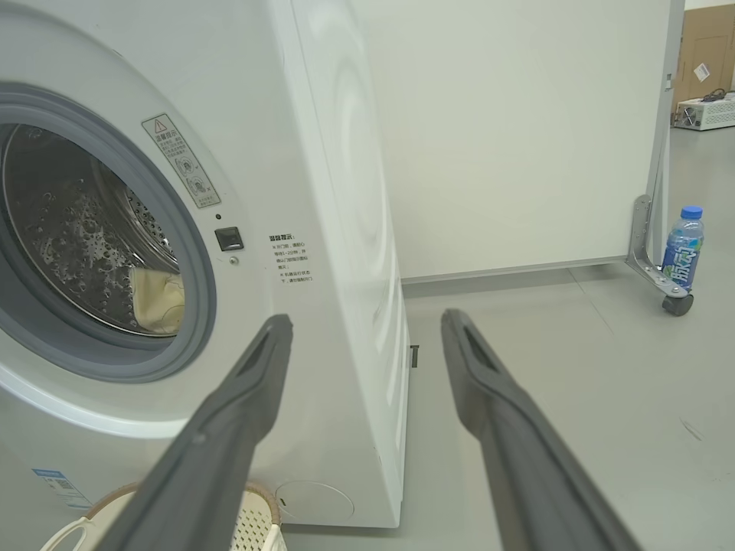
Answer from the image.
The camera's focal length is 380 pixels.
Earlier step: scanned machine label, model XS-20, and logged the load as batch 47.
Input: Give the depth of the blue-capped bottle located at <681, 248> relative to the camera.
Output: Close to 0.838 metres.
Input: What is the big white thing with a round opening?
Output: A front-loading washing machine
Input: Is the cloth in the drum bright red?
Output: No, the cloth in the drum is cream or pale yellow.
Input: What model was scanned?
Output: The scanned model was XS-20.
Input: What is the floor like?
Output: It is a smooth, plain grey indoor floor.
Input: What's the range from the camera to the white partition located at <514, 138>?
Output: The camera is 0.821 metres from the white partition located at <514, 138>.
